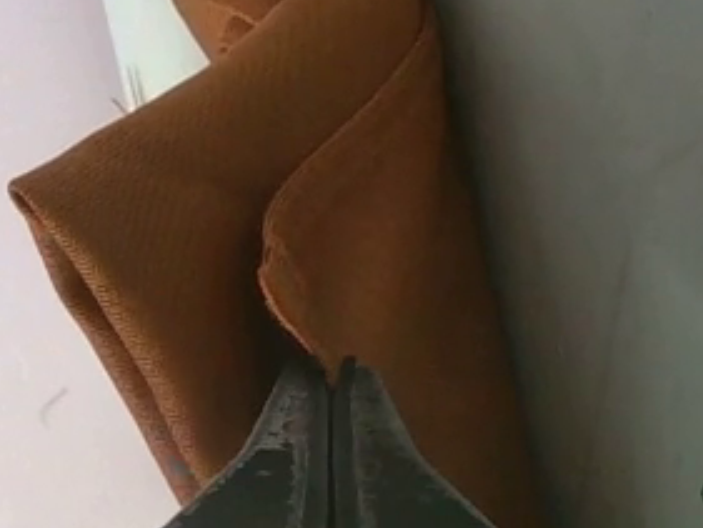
### What's the range from the camera to the surface at (x=476, y=183)?
0.198 m

### Compare the depth of the surface at (x=228, y=128) and the surface at (x=549, y=359); which is closer to the camera?
the surface at (x=228, y=128)

### What depth would a depth sensor at the camera report for the surface at (x=196, y=6)?
0.225 m

### please estimate depth for the surface at (x=98, y=389)
0.940 m

